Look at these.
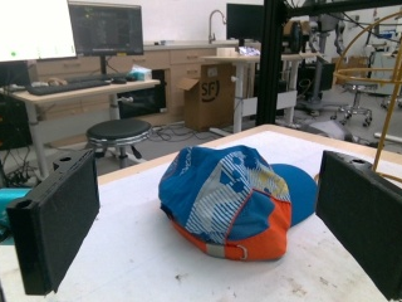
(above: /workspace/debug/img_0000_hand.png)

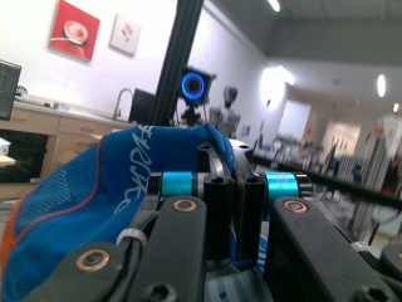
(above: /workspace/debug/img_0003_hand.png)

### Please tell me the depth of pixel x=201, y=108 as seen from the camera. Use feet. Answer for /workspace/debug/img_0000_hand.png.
8.9ft

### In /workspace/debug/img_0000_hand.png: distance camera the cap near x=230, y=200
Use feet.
0.9ft

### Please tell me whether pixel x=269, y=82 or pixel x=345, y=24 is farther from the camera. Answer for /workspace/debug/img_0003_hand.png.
pixel x=269, y=82

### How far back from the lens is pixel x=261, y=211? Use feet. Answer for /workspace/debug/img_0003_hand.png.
0.3ft

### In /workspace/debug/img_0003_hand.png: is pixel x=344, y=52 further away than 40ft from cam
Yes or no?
no

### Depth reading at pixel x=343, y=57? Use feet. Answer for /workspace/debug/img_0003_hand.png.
17.1ft

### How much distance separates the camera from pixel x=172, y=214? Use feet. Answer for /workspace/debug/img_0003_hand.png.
0.2ft

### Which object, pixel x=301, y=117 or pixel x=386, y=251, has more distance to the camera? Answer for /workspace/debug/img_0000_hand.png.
pixel x=301, y=117

